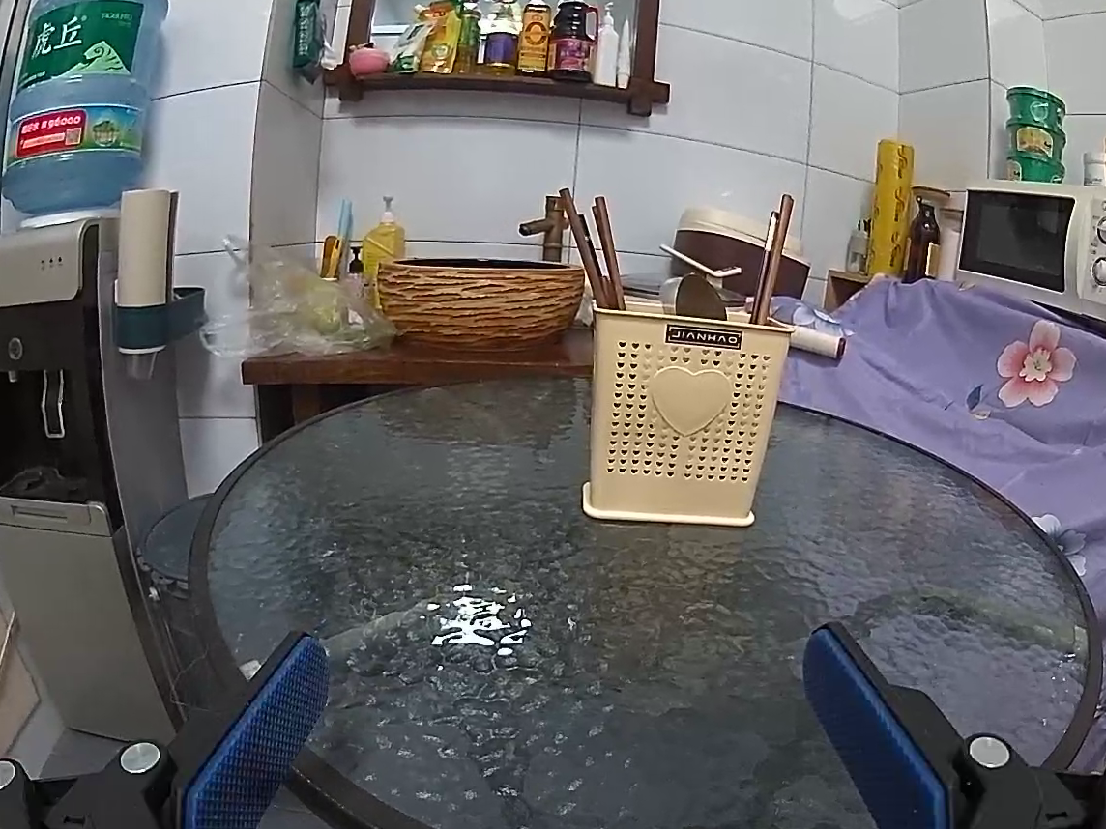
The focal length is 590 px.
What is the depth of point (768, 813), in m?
0.202
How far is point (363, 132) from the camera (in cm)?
114.0
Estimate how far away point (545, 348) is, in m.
1.023
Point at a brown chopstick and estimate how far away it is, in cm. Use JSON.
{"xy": [604, 222], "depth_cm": 42.9}
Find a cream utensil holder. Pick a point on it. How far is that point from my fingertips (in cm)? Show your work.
Where the fingertips would meet: pixel (567, 615), depth ≈ 13.1 cm
Cream utensil holder: pixel (684, 392), depth ≈ 40.5 cm
Ahead = object depth − fingertip depth = 40.5 − 13.1 = 27.4 cm
Right of the fingertips ≈ 8.1 cm
Down from the fingertips ≈ -8.2 cm
Distance = √(ahead² + right² + down²) = √(27.4² + 8.1² + (-8.2)²) = 29.7 cm
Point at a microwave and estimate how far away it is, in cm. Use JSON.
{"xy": [1050, 244], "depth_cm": 77.5}
